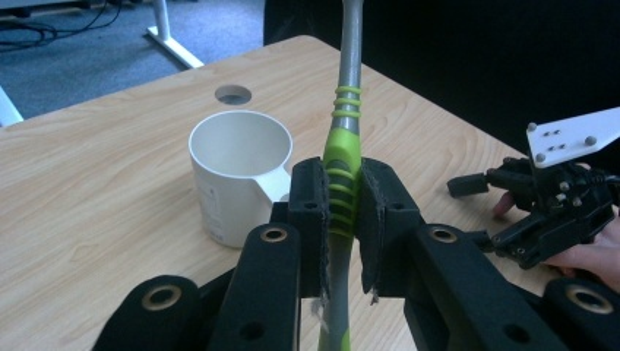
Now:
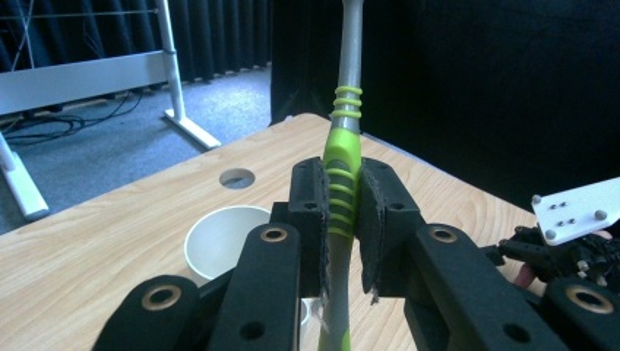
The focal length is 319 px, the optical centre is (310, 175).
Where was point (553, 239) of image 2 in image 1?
[542, 161]
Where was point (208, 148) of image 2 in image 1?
[195, 73]
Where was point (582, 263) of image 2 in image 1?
[564, 184]
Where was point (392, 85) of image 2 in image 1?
[394, 18]
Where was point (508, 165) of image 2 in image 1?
[498, 113]
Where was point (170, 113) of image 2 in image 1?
[153, 31]
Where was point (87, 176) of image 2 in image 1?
[65, 92]
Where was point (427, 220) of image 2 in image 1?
[420, 149]
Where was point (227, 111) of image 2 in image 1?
[216, 35]
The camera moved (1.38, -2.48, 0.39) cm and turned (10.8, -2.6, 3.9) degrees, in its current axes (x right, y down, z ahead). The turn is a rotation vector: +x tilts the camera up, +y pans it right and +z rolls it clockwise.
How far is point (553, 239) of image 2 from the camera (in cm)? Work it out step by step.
Same point in image 1: (542, 161)
Lens distortion: small
Corrected for the turn = (542, 161) rotated by (-10.8, 2.6, -3.9) degrees = (567, 205)
Parallax in y = 205 - 239 = -34 px
Pixels from centre = 205 - 175 = 30 px
Depth = (focal length * move down - pixels from centre * move ahead) / parallax = (319 * (-2.48) - 30 * 0.39) / (-34) = (-791.12 - 11.7) / (-34) = -802.82 / (-34) = 23.6 cm
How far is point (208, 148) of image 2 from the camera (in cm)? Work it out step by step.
Same point in image 1: (195, 73)
Lens distortion: small
Corrected for the turn = (195, 73) rotated by (-10.8, 2.6, -3.9) degrees = (211, 144)
Parallax in y = 144 - 148 = -4 px, too small to triangulate
Depth by eye ~ 165.1 cm
